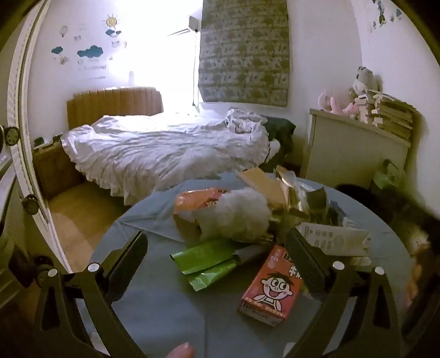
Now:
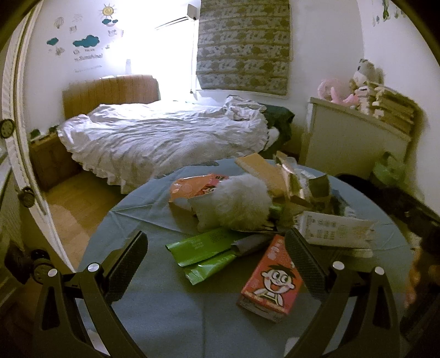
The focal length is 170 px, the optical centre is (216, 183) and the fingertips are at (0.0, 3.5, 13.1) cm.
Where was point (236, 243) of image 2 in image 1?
[237, 253]
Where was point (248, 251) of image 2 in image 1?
[248, 260]
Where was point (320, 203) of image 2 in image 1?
[318, 214]
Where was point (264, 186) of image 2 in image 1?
[264, 199]
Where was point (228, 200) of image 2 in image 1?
[229, 212]
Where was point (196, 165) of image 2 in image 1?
[198, 178]
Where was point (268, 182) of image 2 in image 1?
[268, 196]
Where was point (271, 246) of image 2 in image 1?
[271, 256]
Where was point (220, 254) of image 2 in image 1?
[221, 263]
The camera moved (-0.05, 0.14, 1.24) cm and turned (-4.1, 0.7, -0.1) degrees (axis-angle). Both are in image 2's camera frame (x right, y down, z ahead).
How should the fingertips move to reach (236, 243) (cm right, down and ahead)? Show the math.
In image 1: (237, 253)
Lens distortion: small
Without the rotation = (237, 253) rotated by (4.1, -0.7, 0.1) degrees = (234, 239)
Disparity in y = 239 − 243 = -4 px, too small to triangulate
Depth by eye ≈ 17.0 cm
Right of the camera ≈ 2.1 cm
Down from the camera ≈ 6.3 cm
From the fingertips = (right, down, depth) − fingertips = (2.1, 6.3, 17.0) − (0.0, 3.5, 13.1) = (2.1, 2.8, 3.9) cm
Between the fingers? no
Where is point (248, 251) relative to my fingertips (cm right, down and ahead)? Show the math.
In image 1: (248, 260)
Lens distortion: small
Without the rotation = (248, 260) rotated by (4.1, -0.7, 0.1) degrees = (245, 246)
Disparity in y = 246 − 251 = -5 px, too small to triangulate
Depth by eye ≈ 16.9 cm
Right of the camera ≈ 3.4 cm
Down from the camera ≈ 7.2 cm
From the fingertips = (right, down, depth) − fingertips = (3.4, 7.2, 16.9) − (0.0, 3.5, 13.1) = (3.4, 3.7, 3.8) cm
Between the fingers? no
